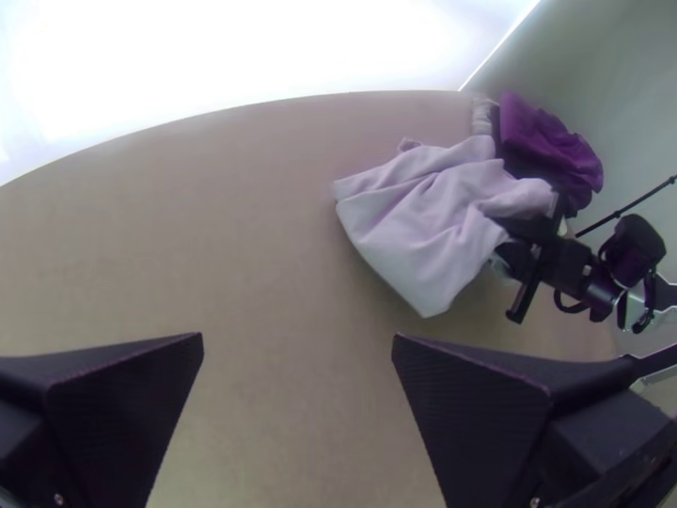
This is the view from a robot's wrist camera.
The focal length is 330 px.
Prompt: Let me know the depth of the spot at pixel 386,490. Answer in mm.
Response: 277 millimeters

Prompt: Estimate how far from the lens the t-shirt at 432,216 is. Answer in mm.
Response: 343 millimeters

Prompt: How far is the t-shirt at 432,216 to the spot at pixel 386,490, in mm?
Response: 301 millimeters

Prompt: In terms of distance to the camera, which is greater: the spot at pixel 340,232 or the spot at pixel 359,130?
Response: The spot at pixel 359,130

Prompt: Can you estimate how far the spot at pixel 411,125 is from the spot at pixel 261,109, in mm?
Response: 250 millimeters

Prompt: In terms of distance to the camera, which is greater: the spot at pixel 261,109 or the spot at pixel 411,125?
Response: The spot at pixel 411,125

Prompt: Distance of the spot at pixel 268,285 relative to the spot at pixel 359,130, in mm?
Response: 271 millimeters

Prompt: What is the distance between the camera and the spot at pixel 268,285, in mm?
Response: 312 millimeters

